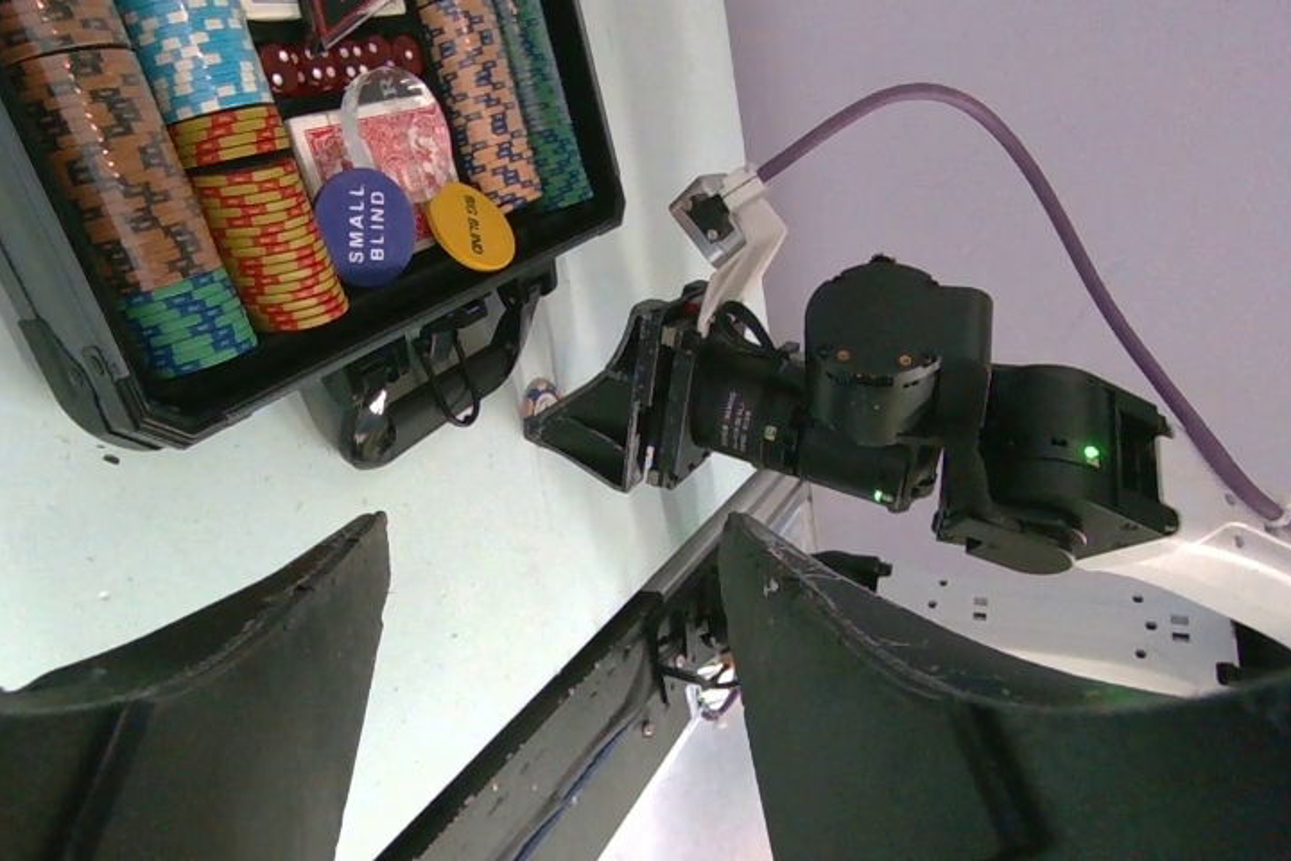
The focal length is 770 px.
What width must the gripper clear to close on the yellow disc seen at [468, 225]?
Close to 0.045m.
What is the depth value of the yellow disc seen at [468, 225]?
Its depth is about 0.361m.
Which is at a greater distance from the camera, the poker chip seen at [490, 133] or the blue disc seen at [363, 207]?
the poker chip
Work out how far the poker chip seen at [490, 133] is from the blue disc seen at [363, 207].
That's roughly 0.096m.
